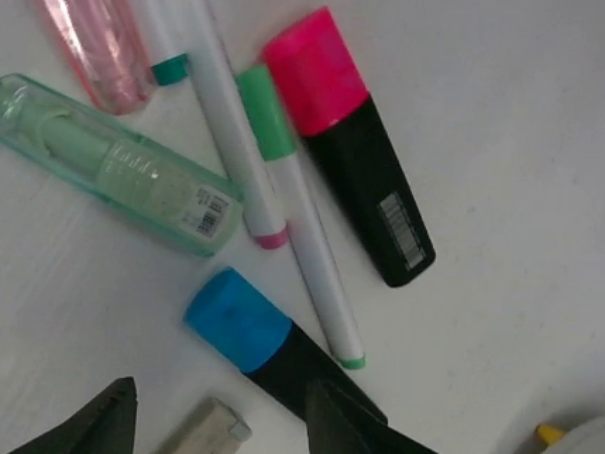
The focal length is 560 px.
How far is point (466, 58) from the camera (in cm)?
21.0
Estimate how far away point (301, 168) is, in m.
0.194
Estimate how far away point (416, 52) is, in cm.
20.2
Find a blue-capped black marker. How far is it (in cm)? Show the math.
Position in the image: (229, 312)
Edge pixels: (264, 388), (308, 337)
Apparent size = √((308 − 264)² + (388 − 337)²) = 67 px
Actual size ≈ 2.5 cm
Distance = focal length × actual size / apparent size = 560 × 2.5 / 67 = 20.9 cm
